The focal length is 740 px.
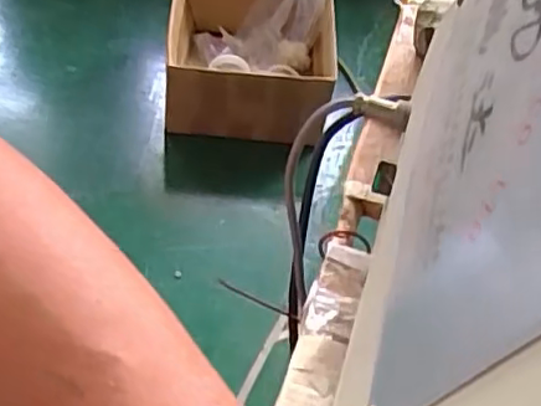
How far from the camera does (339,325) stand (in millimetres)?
413

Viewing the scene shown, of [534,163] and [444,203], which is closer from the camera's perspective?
[534,163]

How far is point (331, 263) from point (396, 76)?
17.6cm

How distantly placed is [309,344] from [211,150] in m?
1.134

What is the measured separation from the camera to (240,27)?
1611mm

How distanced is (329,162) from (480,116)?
1154 millimetres

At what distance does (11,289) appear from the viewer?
0.196 meters

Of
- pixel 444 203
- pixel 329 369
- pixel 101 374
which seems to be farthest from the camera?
pixel 329 369

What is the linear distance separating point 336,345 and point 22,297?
23.5 centimetres

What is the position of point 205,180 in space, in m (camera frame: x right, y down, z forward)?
(-0.136, -0.048, 1.530)

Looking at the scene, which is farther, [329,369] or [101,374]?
[329,369]

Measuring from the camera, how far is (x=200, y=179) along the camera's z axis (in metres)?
1.534

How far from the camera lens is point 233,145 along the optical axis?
150.6 centimetres

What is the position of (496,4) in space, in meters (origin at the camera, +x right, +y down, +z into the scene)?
(0.091, -0.080, 0.295)

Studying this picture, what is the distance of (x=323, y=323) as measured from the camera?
1.343 feet

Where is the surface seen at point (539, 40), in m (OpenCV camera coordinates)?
(0.083, -0.051, 0.228)

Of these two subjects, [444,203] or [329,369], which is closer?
[444,203]

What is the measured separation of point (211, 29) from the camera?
160.7 cm

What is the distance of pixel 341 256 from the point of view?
444 millimetres

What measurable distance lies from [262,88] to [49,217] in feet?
3.932

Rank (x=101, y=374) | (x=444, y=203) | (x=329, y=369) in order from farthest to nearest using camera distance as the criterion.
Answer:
(x=329, y=369), (x=444, y=203), (x=101, y=374)

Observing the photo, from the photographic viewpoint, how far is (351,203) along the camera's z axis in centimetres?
46.6

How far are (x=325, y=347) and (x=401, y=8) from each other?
0.298m
